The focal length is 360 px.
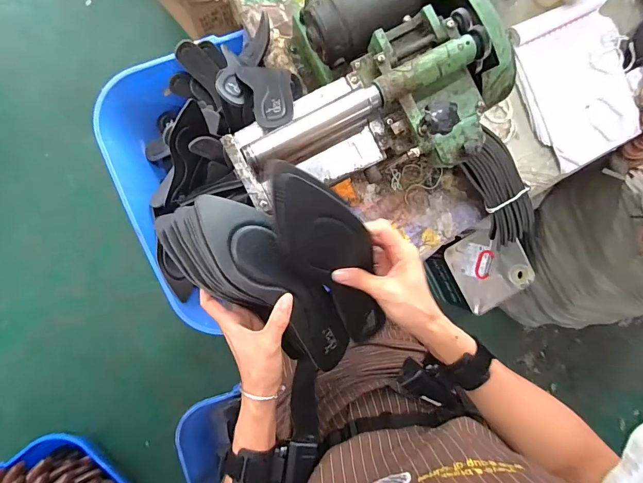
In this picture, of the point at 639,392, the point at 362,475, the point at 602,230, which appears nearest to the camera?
the point at 362,475

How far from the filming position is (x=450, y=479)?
0.261 m

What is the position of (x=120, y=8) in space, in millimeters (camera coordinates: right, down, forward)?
(-701, -813, 1275)

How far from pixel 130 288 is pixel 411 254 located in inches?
52.17

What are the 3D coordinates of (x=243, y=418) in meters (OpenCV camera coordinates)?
(-0.081, 0.183, 0.379)

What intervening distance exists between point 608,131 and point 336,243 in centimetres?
74.3

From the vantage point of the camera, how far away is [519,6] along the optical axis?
0.729 m

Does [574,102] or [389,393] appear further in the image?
[574,102]

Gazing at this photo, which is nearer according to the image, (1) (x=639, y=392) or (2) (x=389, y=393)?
(2) (x=389, y=393)

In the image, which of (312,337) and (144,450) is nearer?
(312,337)

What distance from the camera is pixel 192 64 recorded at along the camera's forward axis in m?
0.745

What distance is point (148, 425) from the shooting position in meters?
1.338

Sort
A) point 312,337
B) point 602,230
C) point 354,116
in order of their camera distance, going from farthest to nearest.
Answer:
point 602,230
point 354,116
point 312,337

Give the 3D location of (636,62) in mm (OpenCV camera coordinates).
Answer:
(642, -365, 745)

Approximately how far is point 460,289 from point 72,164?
55.45 inches

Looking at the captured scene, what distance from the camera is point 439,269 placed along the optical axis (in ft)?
3.859

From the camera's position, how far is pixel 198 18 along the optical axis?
1063 millimetres

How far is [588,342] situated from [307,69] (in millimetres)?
1573

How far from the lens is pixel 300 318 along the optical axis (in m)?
0.391

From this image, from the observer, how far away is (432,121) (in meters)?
0.391

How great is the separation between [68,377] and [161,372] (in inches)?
12.18

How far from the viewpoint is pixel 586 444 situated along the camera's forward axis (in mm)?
345

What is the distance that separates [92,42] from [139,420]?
4.459ft
